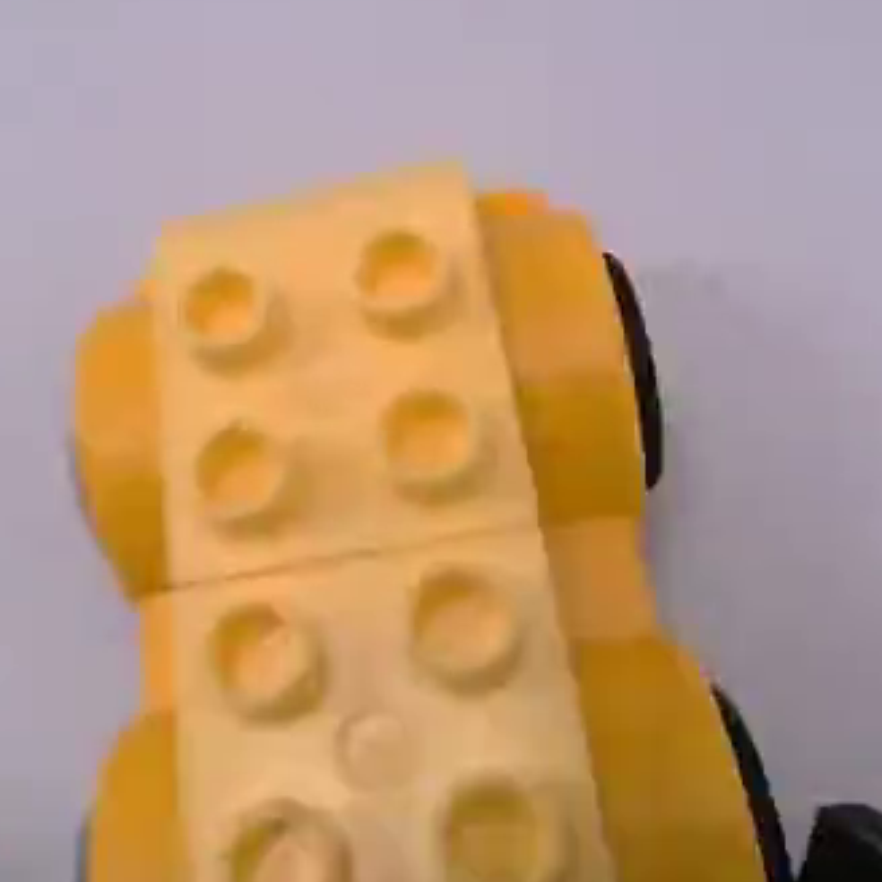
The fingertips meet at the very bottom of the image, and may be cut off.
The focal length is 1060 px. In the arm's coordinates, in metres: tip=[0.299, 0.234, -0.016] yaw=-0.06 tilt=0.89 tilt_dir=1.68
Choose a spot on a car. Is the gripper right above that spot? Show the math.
Car: pixel (369, 633)
Going straight down, the gripper lands at: (301, 872)
Offset right in the picture ≈ 0.009 m
Offset up in the picture ≈ 0.018 m
Picture right, in the arm's axes = (cos(yaw), sin(yaw)) = (cos(-0.06), sin(-0.06)) = (0.998, -0.060)
Picture up, in the arm's axes = (-sin(yaw), cos(yaw)) = (0.060, 0.998)
Move = offset right × picture right + offset up × picture up = 0.009 × (0.998, -0.060) + 0.018 × (0.060, 0.998) = (0.010, 0.017) m
New position = tip + move = (0.299, 0.234) + (0.010, 0.017) = (0.309, 0.251) m
Length of the move = √(0.010² + 0.017²) = 0.01972 m
Lined up (within 0.02 m)? 0.01972 < 0.02, so yes
